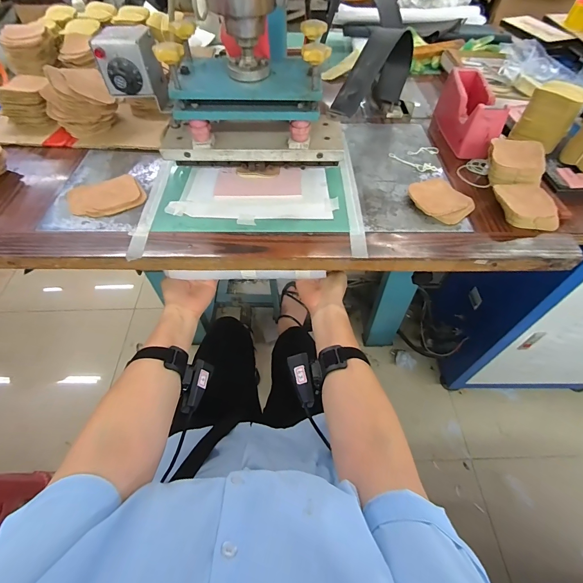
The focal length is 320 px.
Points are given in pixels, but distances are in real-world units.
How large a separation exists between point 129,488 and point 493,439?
1.18m

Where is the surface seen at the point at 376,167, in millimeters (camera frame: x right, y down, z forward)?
(164, -238, 621)

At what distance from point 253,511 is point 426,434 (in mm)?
963

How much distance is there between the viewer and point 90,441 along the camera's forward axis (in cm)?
31.0

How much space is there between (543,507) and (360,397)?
3.486 feet

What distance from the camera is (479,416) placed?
113.6 cm

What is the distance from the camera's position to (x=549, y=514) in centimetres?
98.3

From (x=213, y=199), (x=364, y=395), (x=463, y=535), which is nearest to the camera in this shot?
(x=364, y=395)

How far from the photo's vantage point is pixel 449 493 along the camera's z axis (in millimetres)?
960

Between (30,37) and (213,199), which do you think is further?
(30,37)

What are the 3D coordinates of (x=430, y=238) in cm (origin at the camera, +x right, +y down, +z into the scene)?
(21.8, -8.4, 50.5)

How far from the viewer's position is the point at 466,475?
39.07 inches

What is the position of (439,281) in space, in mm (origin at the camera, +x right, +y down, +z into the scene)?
(505, -34, 1104)

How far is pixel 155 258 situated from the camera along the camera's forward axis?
49.0 centimetres

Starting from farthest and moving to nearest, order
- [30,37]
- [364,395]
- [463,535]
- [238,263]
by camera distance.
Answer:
[463,535], [30,37], [238,263], [364,395]

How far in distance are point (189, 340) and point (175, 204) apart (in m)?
0.23

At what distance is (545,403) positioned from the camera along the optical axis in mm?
1189

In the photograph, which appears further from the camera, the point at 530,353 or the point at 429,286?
the point at 429,286

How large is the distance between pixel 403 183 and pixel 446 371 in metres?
0.78

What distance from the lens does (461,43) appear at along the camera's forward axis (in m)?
0.88

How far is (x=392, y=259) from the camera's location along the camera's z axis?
1.604ft

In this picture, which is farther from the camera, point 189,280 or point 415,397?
point 415,397

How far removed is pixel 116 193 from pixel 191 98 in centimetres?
21.1
